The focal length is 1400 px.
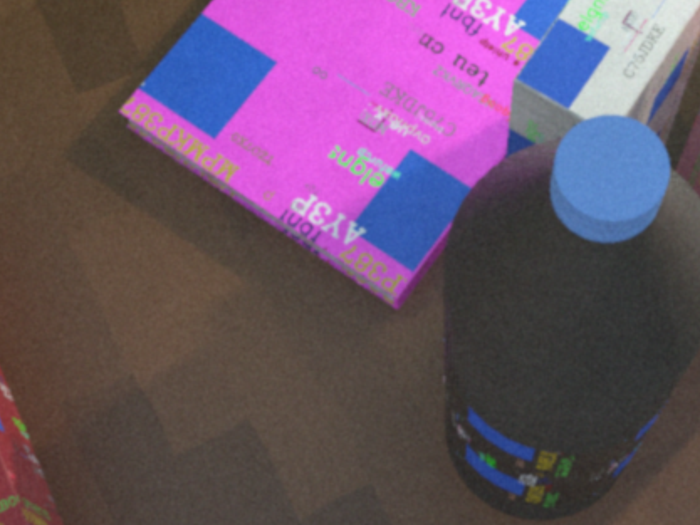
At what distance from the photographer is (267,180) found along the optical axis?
0.685 metres

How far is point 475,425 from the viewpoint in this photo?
20.33 inches

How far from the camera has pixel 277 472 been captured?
65.6 centimetres

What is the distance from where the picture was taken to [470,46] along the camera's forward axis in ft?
2.302

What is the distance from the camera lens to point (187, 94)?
0.703 metres

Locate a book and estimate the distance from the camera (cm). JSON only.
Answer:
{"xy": [371, 67], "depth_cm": 70.1}

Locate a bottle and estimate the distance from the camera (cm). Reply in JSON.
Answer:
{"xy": [571, 314], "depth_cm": 39.7}

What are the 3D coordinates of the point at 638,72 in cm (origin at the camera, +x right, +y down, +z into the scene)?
(10.6, -7.0, 51.1)

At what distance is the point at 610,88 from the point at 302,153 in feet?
0.702

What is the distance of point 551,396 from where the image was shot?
1.384ft

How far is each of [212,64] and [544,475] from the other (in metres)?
0.287

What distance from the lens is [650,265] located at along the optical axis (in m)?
0.388

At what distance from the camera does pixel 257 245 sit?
0.694 m

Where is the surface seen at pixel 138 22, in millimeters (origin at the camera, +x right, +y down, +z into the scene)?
(-109, -124, 739)
